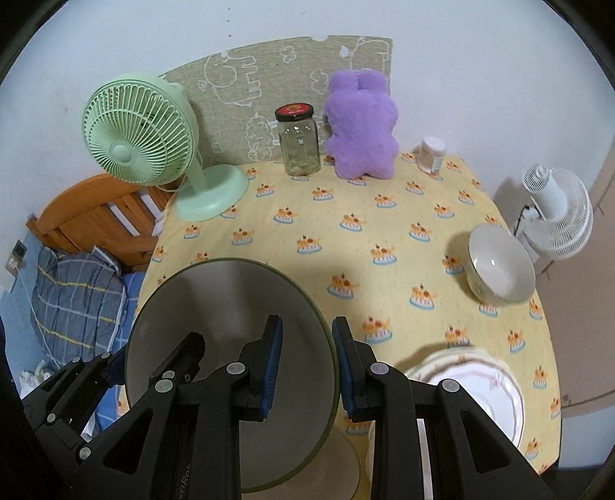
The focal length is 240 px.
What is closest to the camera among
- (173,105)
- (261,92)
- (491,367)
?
(491,367)

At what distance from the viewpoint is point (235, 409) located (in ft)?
0.207

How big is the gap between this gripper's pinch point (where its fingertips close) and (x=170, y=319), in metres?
0.090

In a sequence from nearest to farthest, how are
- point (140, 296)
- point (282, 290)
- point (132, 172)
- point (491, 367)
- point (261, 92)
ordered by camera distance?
point (282, 290) < point (491, 367) < point (132, 172) < point (140, 296) < point (261, 92)

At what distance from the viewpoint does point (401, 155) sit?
48.3 cm

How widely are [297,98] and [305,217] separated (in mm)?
257

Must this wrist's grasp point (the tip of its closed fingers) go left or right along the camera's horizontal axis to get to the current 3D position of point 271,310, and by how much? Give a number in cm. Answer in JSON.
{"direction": "left", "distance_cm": 2.1}

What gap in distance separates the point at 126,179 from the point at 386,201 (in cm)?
45.9

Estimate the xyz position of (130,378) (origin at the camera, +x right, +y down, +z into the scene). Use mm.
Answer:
(-104, 68, 100)

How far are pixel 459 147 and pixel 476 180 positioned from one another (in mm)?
113

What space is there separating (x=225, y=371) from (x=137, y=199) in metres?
0.714

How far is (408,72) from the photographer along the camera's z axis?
0.330m

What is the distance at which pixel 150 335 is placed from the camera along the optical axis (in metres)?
0.121

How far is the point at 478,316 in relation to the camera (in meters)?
0.267

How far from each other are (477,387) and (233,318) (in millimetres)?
267

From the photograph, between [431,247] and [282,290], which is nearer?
[282,290]

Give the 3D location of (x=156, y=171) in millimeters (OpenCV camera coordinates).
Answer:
(-226, -140, 288)

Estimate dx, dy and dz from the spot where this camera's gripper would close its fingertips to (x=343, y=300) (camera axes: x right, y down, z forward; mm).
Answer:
(49, 13, 181)

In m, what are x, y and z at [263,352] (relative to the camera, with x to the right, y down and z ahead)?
(-0.017, 0.035, 0.088)

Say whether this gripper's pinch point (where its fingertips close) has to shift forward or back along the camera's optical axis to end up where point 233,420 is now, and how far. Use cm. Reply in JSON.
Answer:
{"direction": "back", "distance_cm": 7.2}

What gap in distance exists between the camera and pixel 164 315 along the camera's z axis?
13.1 cm

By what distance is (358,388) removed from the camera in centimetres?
7.1

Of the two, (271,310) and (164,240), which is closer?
(271,310)

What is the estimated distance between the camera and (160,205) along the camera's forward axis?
1.846 feet

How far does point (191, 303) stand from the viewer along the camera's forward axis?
141 mm

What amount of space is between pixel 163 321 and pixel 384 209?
1.226ft
